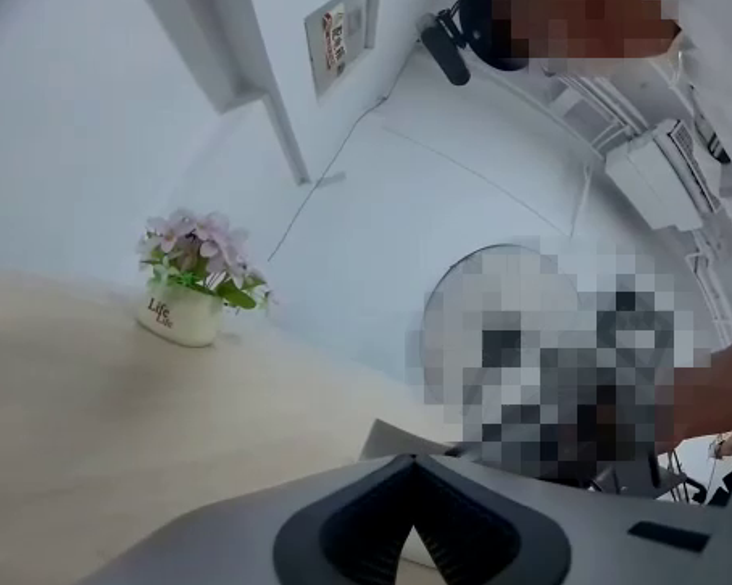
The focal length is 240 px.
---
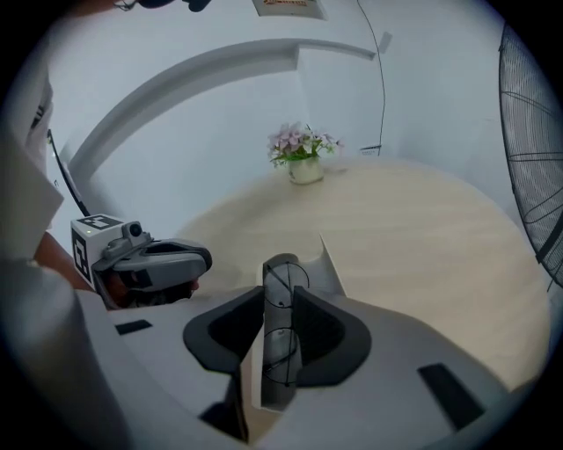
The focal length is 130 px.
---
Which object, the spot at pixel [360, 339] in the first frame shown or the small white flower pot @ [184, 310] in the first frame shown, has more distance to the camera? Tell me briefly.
It's the spot at pixel [360, 339] in the first frame shown.
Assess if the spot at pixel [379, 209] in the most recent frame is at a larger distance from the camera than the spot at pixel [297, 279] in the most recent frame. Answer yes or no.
Yes
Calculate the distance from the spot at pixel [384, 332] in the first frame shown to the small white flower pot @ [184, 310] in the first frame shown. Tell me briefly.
1.26 m or so.
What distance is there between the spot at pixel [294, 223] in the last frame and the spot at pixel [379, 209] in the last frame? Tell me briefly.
0.18 m or so.
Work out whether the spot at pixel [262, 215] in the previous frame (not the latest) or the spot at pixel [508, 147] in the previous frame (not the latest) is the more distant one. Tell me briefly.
Looks like the spot at pixel [508, 147] in the previous frame (not the latest).
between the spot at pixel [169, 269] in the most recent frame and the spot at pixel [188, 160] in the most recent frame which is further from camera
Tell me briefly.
The spot at pixel [188, 160] in the most recent frame is the more distant one.
